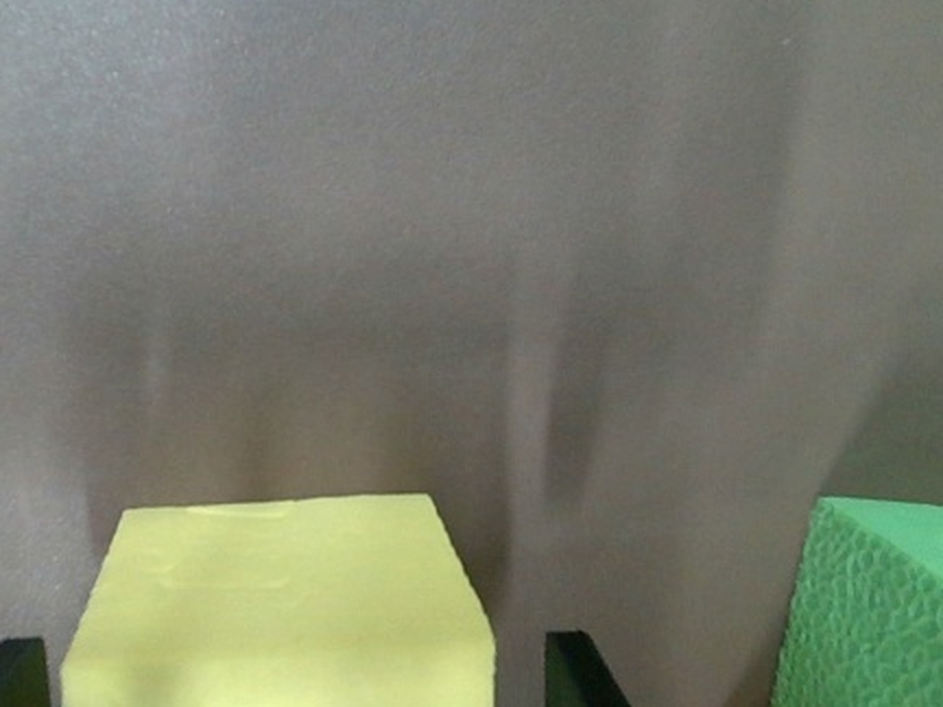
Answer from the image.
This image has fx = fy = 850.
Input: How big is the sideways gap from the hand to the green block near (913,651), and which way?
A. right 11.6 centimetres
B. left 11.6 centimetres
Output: A
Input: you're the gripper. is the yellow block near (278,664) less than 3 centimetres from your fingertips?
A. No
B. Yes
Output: A
